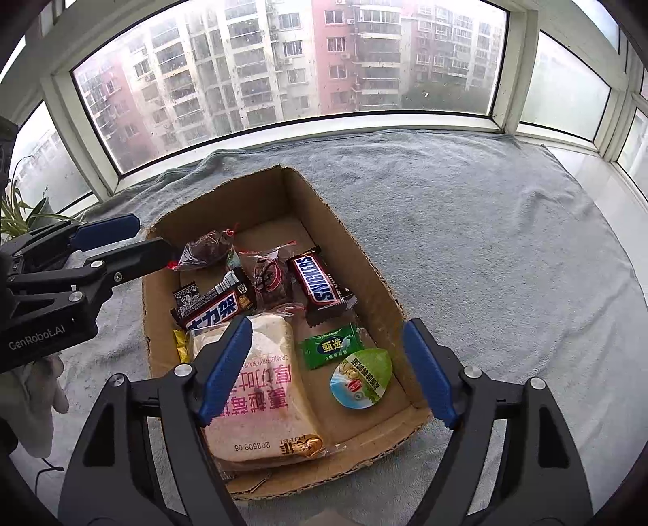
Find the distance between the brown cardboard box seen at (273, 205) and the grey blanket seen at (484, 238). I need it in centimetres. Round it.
About 25cm apart.
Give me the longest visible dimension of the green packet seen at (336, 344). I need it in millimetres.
It measures roughly 45mm.
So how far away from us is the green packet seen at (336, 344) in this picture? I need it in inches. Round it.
7in, roughly.
